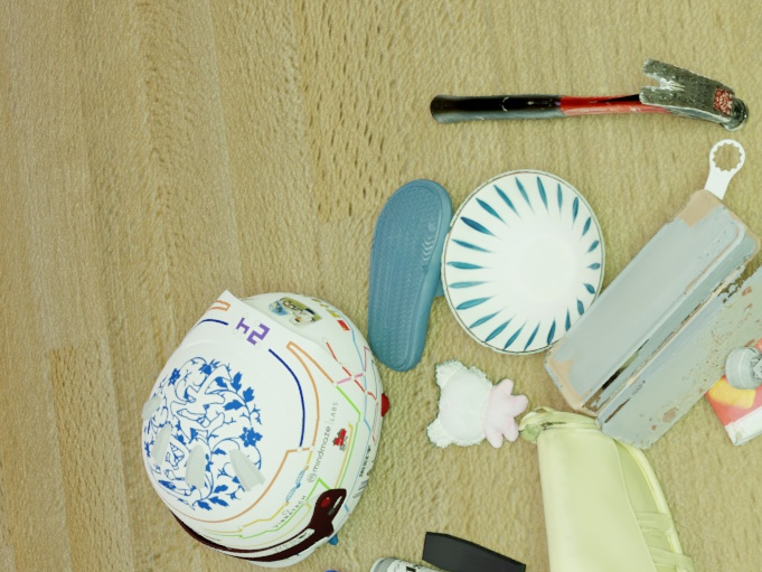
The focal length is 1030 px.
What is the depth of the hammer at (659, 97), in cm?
97.6
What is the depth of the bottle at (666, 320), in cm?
96.5
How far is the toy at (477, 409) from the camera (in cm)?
106.7
